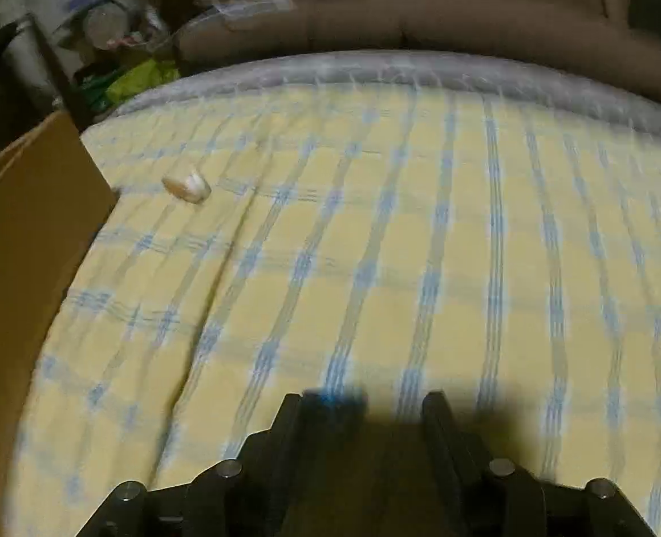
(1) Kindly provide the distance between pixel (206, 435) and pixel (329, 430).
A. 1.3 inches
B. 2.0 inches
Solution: B
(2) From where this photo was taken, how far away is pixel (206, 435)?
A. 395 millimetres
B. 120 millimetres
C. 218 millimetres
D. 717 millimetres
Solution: B
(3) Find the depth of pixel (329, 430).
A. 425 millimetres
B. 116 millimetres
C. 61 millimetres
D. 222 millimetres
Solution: B
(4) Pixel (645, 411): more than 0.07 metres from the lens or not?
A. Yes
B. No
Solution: A
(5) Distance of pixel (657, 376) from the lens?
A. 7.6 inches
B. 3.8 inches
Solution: B
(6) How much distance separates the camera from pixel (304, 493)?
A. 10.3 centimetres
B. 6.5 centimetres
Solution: A
